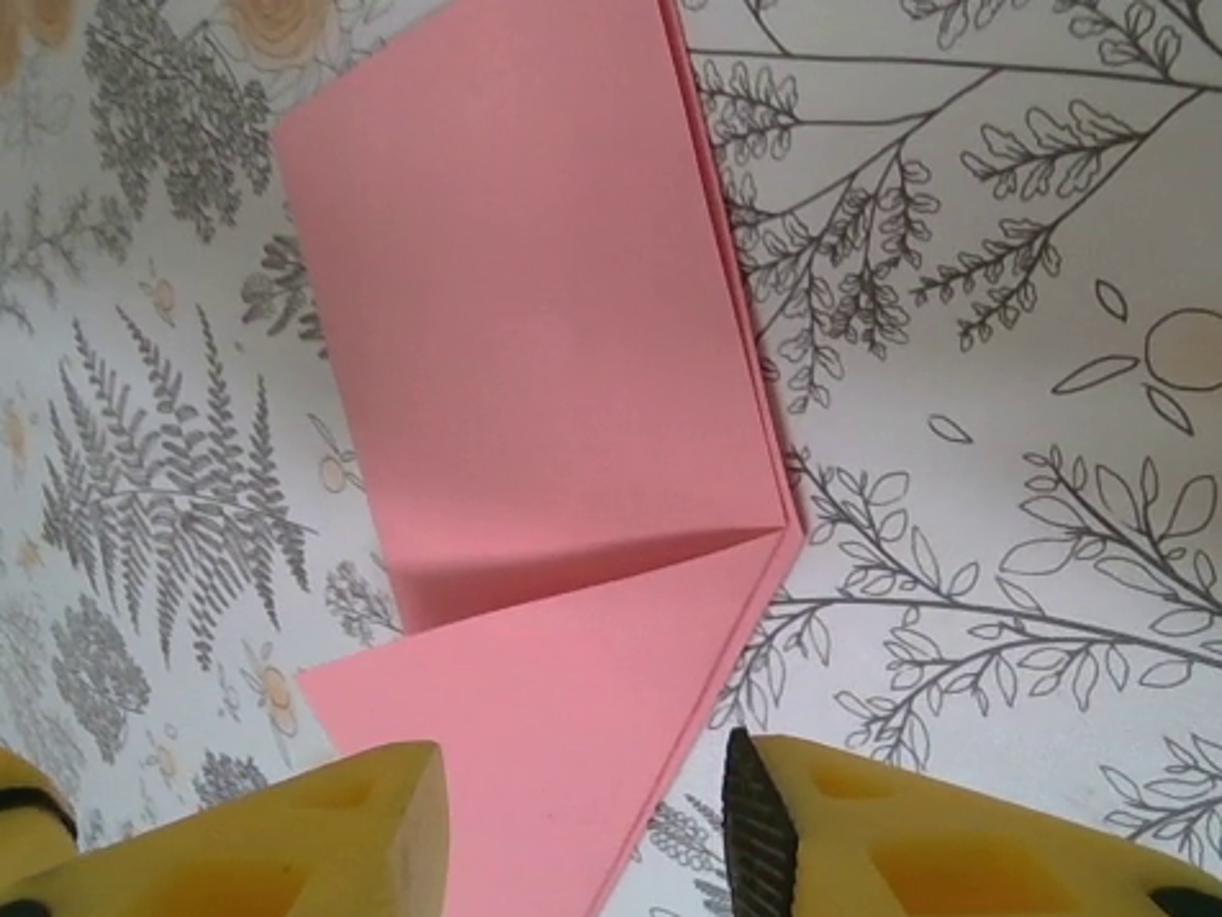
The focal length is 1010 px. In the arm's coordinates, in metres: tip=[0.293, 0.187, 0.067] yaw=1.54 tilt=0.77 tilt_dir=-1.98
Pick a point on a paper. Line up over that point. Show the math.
Paper: at (522, 299)
Spot straight below the gripper: (867, 606)
Offset right in the image ≈ -0.062 m
Offset up in the image ≈ 0.038 m
Image right, in the arm's axes = (cos(yaw), sin(yaw)) = (cos(1.54), sin(1.54)) = (0.031, 1.000)
Image up, in the arm's axes = (-sin(yaw), cos(yaw)) = (-1.000, 0.031)
Move = offset right × image right + offset up × image up = -0.062 × (0.031, 1.000) + 0.038 × (-1.000, 0.031) = (-0.040, -0.061) m
Goal = tip + move = (0.293, 0.187) + (-0.040, -0.061) = (0.253, 0.126) m
Length of the move = √((-0.040)² + (-0.061)²) = 0.073 m
Lined up to begin with (within 0.02 m)? 0.073 ≥ 0.02, so no
